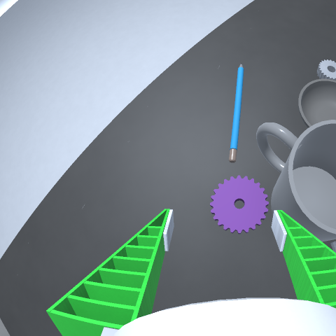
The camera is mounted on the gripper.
The TCP reaches the pen after a tool-frame translation of 2.1 centimetres right, 4.4 centimetres up and 14.0 centimetres forward.
The hand-frame displacement from the fingertips to the bowl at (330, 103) is 13.5 centimetres right, 6.5 centimetres up and 14.3 centimetres forward.
The approach-axis offset between the TCP and the gear at (235, 194) is 8.0 centimetres.
Horizontally, the mug is offset from the gripper to the right.
Measured left/right from the fingertips, the gear at (235, 194) sits 1.6 centimetres right.
